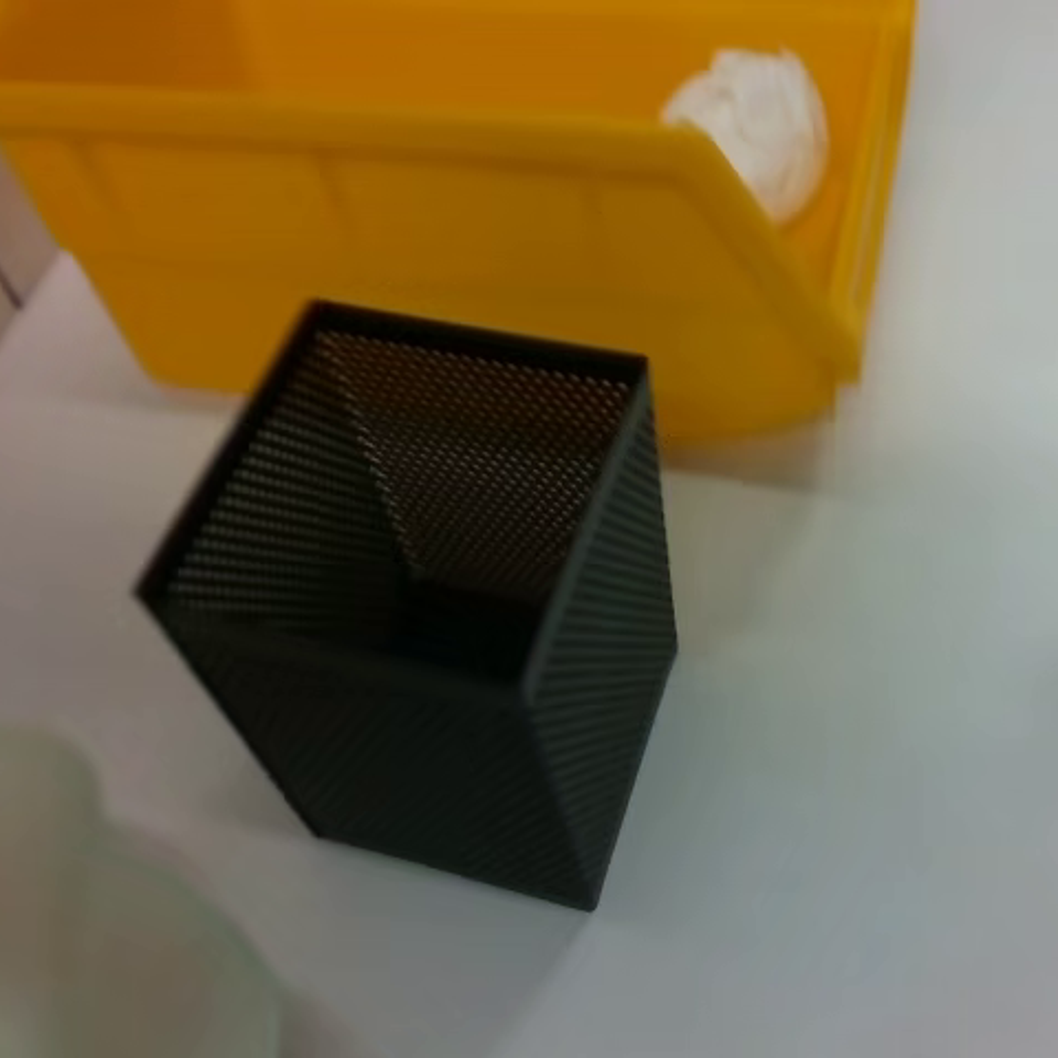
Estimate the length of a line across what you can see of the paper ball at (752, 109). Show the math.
True size ≈ 4.3 cm
Edge pixels: (707, 68), (821, 172)
Apparent size = √((821 - 707)² + (172 - 68)²) = 154 px
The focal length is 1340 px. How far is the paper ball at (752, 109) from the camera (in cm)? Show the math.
Depth = focal length × true size / apparent size = 1340 × 4.3 / 154 = 37.4 cm
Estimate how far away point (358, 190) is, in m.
0.307
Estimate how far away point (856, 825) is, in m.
0.301
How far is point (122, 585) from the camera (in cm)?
36.5
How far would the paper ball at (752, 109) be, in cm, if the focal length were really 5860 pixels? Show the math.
Depth = focal length × true size / apparent size = 5860 × 4.3 / 154 = 163.6 cm
